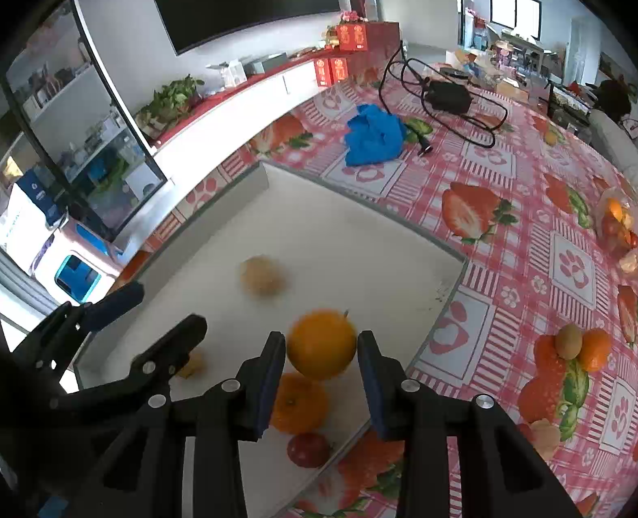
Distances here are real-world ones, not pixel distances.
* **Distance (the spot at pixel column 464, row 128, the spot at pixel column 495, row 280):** 257 mm
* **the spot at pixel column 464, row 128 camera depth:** 290 mm
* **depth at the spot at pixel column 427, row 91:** 311 mm
